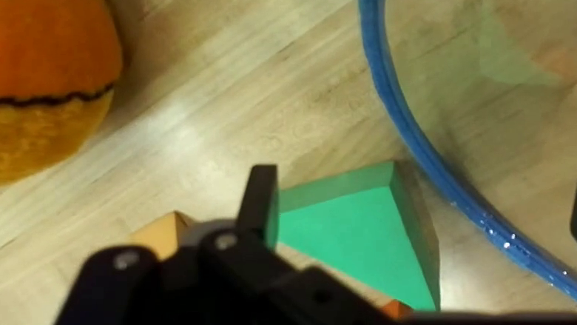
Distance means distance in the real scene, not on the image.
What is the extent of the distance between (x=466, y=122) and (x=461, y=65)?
29mm

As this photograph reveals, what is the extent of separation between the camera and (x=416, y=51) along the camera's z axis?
0.865ft

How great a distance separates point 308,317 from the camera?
0.283ft

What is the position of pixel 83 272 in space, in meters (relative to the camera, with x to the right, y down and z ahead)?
(-0.038, 0.020, 0.107)

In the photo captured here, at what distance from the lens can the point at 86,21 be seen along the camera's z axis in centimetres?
24.9

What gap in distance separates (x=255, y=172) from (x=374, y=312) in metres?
0.069

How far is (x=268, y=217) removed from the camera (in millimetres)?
129

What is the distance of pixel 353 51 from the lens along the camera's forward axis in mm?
272

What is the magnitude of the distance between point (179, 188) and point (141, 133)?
0.038m

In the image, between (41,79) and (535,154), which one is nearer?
(41,79)

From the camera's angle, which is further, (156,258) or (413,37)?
(413,37)

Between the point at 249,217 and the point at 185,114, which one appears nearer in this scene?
the point at 249,217

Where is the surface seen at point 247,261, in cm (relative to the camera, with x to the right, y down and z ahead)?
(-0.8, 2.0, 11.0)

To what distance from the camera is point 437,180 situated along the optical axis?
27.3cm

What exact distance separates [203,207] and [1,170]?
107mm

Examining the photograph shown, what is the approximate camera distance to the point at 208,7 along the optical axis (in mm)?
283

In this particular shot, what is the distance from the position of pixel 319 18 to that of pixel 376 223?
106 millimetres

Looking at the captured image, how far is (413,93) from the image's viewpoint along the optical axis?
10.65 inches

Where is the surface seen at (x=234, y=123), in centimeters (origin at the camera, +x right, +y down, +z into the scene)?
(-2.9, -2.2, 30.0)

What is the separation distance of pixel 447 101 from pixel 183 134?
14.5 cm

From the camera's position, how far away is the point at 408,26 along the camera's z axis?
261mm

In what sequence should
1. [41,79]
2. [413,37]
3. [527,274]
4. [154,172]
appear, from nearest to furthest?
[41,79] < [413,37] < [527,274] < [154,172]

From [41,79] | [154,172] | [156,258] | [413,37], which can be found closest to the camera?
[156,258]
